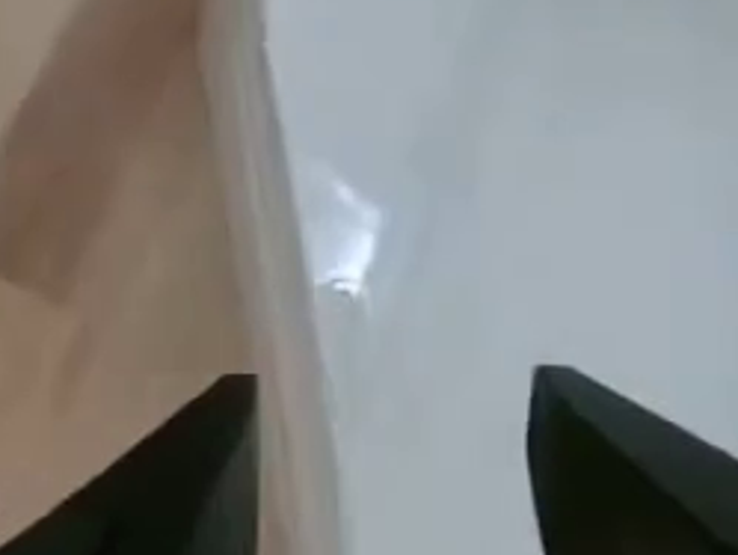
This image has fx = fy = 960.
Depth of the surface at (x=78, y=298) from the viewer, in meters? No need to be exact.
roughly 0.23 m
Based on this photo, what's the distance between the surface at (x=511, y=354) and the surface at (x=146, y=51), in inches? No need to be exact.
roughly 5 in
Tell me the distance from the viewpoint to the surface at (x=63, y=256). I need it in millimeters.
roughly 228 mm
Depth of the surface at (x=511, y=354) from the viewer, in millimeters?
roughly 256 mm
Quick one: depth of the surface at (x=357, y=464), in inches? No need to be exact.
roughly 10 in
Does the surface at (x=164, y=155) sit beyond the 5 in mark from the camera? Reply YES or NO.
YES
